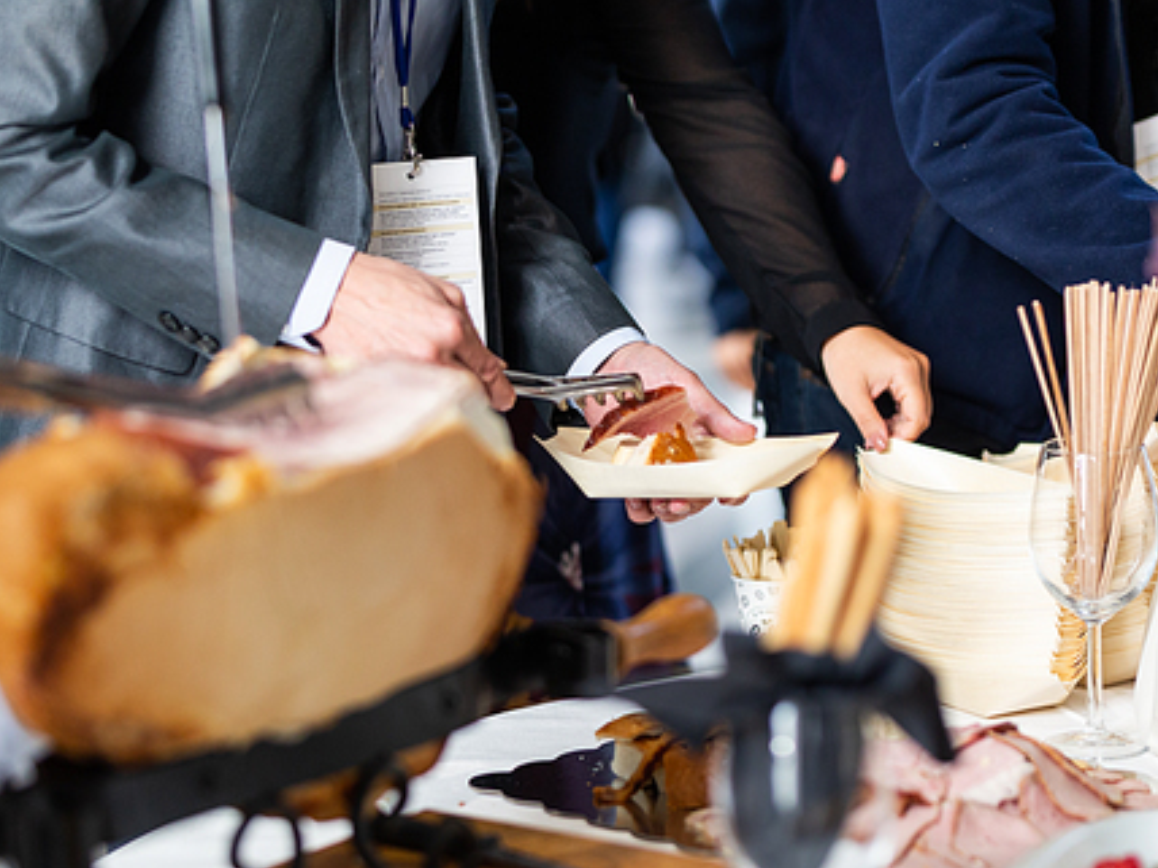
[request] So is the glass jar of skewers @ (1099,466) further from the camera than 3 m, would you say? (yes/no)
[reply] no
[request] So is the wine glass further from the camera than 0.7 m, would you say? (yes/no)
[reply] yes
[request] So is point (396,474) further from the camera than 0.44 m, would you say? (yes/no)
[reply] yes
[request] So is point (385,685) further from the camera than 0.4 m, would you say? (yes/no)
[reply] yes
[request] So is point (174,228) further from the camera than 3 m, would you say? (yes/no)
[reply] no
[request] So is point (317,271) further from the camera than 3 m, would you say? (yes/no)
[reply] no
